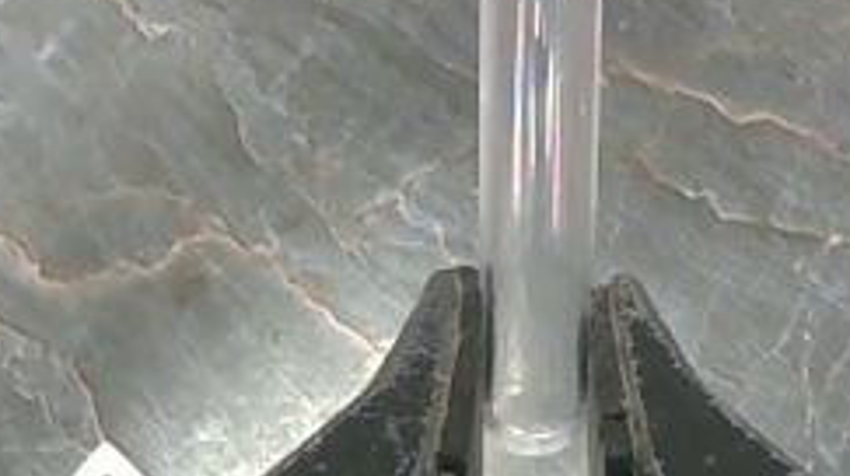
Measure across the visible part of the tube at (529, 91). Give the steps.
Physical size ≈ 1.3 cm
Endpoints: (482, 91), (598, 93)
Size in the image = √((598 − 482)² + (93 − 91)²) = 116 px
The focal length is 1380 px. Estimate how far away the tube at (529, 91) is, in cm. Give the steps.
Depth = focal length × physical size ÷ size in the image = 1380 × 1.3 ÷ 116 = 15.5 cm
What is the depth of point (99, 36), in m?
0.316
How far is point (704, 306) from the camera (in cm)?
29.1
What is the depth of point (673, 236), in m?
0.296
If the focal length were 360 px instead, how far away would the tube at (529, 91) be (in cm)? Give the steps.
Depth = focal length × physical size ÷ size in the image = 360 × 1.3 ÷ 116 = 4.0 cm
